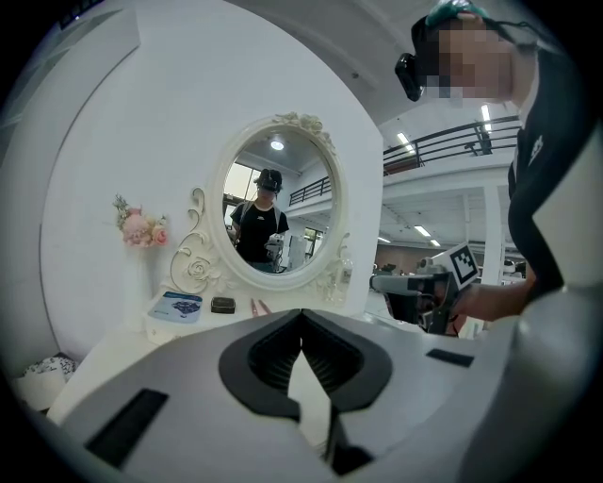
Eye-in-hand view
* **camera range to the point at (375,119):** 3.168 m
* **farther from viewpoint the point at (248,276) vs the point at (245,336):** The point at (248,276)
* **the point at (209,207) vs the point at (407,152) nearer:** The point at (209,207)
* **the point at (355,219) camera depth:** 0.683 m
